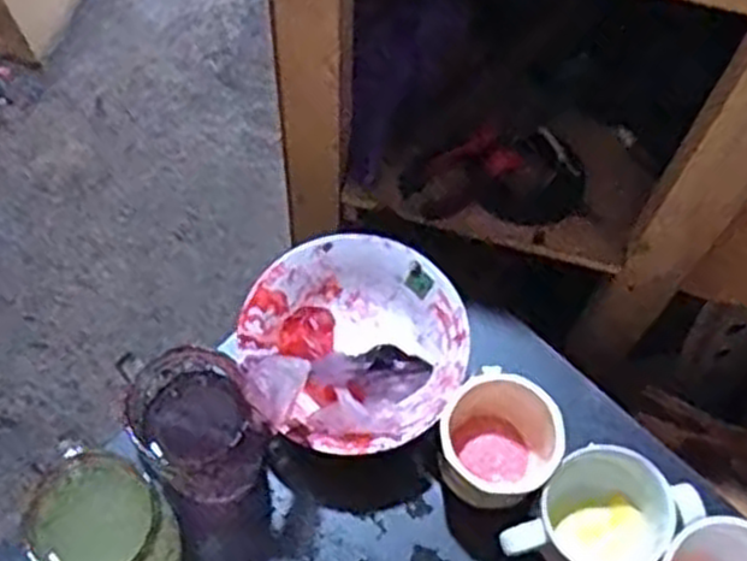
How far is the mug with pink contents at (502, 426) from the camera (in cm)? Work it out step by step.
Edge pixels: (494, 365), (494, 509)
Real size ~ 9.7 cm
Size in the image = 509 - 365 = 144 px
Focal length ~ 920 px
Distance from the camera = focal length * real size / size in the image = 920 * 9.7 / 144 = 62.0 cm
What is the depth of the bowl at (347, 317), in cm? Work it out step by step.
Edge pixels: (236, 343), (470, 343)
Real size ~ 16.3 cm
Size in the image = 470 - 236 = 234 px
Distance from the camera = focal length * real size / size in the image = 920 * 16.3 / 234 = 64.1 cm
